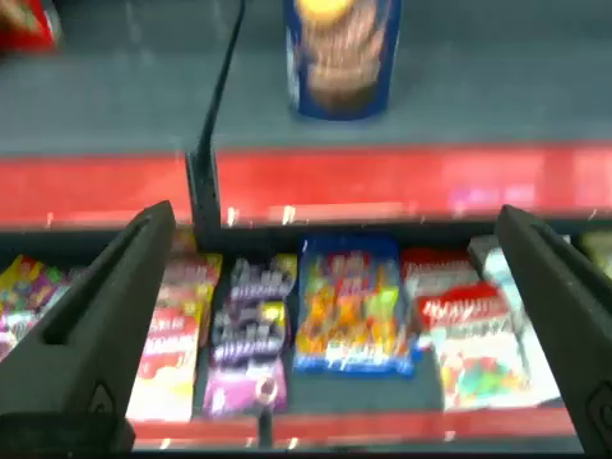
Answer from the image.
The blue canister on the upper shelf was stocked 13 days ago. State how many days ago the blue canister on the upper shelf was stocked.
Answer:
The blue canister was stocked 13 days ago.
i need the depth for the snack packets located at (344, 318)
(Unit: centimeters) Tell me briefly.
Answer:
It's roughly 58.2 cm from the lens.
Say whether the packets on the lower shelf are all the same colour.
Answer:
No, their colours vary
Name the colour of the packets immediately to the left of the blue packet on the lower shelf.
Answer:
Purple
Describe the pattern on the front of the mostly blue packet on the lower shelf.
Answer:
Colourful orange, yellow and red shapes
